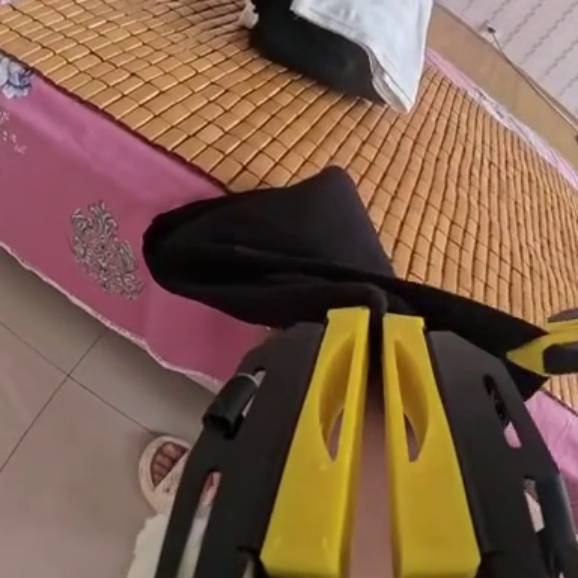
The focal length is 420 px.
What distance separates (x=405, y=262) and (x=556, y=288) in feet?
1.139

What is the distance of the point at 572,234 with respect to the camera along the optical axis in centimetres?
80.6

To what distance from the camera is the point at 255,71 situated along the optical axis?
577mm

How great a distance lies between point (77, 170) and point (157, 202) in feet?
0.356

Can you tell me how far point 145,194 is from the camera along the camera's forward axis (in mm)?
426

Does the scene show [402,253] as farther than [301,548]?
Yes

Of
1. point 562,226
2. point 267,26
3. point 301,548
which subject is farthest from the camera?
point 562,226

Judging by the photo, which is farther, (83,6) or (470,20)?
(470,20)

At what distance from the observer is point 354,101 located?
2.145ft

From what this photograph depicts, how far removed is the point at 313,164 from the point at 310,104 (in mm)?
136

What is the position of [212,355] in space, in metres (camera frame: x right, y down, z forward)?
(-0.097, 0.082, 0.530)

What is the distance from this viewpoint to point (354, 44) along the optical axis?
1.838 ft

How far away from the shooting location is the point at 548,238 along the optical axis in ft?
2.375

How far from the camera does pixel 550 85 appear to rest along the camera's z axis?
1.643 meters

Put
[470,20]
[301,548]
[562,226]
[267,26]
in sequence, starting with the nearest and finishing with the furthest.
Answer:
[301,548], [267,26], [562,226], [470,20]

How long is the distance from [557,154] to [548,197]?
0.410 meters

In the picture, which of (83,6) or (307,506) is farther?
(83,6)

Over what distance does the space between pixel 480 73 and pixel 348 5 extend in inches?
36.87

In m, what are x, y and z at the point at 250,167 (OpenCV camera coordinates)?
(-0.044, -0.131, 0.454)

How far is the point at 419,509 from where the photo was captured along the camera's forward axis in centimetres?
6.4

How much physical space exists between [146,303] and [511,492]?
512mm

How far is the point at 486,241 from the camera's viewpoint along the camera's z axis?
60.1 centimetres

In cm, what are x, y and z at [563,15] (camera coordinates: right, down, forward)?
(116.5, -128.3, 140.8)
